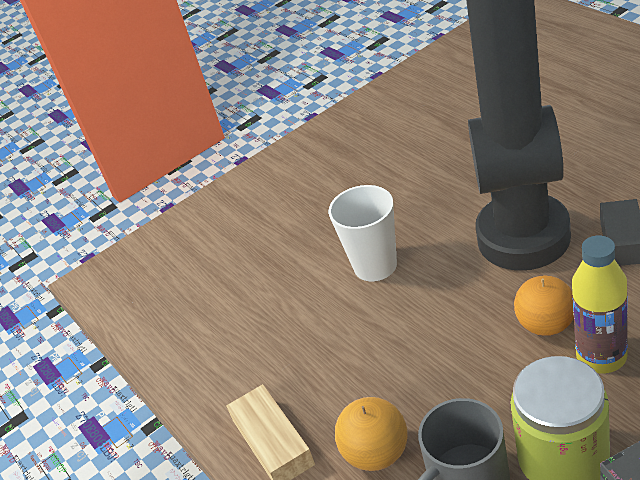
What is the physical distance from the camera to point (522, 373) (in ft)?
2.85

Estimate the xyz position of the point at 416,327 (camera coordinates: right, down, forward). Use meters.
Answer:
(0.110, 0.100, 1.082)

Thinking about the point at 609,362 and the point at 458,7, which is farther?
the point at 458,7

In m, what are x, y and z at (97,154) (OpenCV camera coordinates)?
(-0.548, -0.211, 2.333)

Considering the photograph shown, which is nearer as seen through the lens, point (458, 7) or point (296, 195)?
point (296, 195)

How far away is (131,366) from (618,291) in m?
0.57

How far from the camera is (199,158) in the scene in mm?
2511

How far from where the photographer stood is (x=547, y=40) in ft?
4.77

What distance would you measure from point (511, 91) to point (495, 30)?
7.5 cm

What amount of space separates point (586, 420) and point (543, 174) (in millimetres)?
309

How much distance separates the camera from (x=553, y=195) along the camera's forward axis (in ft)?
3.92

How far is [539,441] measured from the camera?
0.84 metres

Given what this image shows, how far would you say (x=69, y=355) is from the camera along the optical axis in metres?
2.07

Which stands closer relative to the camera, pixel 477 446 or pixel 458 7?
pixel 477 446

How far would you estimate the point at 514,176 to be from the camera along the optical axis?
1028 millimetres

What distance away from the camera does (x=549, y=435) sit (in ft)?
2.73

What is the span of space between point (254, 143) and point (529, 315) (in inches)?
62.66
